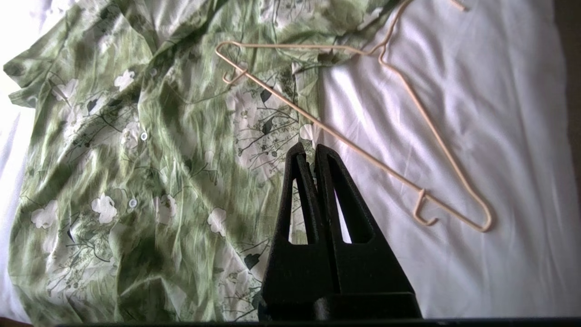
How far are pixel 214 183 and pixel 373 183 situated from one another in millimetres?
198

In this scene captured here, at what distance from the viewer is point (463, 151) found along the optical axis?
30.1 cm

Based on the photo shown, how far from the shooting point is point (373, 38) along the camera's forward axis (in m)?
0.360

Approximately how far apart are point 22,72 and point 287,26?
50.1 centimetres

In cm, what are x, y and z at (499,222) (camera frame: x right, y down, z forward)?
(20.3, 5.6, 28.1)

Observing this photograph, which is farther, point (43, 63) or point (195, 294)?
point (43, 63)

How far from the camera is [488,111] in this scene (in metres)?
0.302

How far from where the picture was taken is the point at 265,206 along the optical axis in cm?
35.3

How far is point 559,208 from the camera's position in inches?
10.94

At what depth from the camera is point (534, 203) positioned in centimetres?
27.9

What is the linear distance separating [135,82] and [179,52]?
0.269 feet

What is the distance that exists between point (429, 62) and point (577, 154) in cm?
17.2

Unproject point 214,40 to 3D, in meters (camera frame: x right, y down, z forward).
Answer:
(-0.117, -0.187, 0.439)

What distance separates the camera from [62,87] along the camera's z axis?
49.9 cm

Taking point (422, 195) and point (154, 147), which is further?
point (154, 147)

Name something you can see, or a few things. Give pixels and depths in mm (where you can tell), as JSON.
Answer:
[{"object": "hanger", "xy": [345, 136]}, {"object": "shirt", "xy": [150, 150], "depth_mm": 429}]

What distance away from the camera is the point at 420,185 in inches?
12.04

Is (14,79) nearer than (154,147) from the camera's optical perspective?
No
